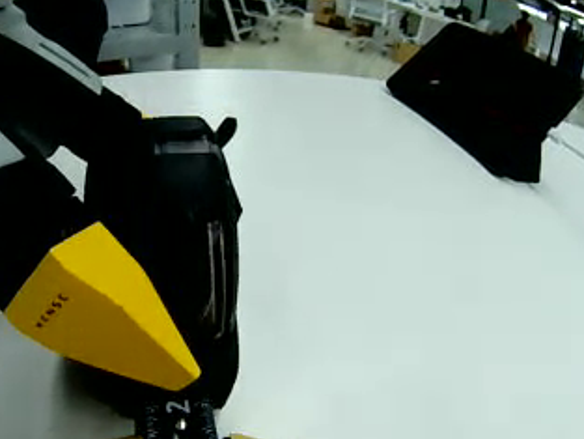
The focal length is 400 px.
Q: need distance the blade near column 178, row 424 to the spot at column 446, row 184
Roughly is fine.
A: 28 centimetres
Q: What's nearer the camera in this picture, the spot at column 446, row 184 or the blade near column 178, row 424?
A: the blade near column 178, row 424
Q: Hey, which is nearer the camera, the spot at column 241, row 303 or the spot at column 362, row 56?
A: the spot at column 241, row 303
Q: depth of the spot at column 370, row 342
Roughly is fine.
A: 17 centimetres
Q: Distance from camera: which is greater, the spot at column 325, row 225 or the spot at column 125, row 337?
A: the spot at column 325, row 225
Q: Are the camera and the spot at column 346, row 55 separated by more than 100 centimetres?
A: yep
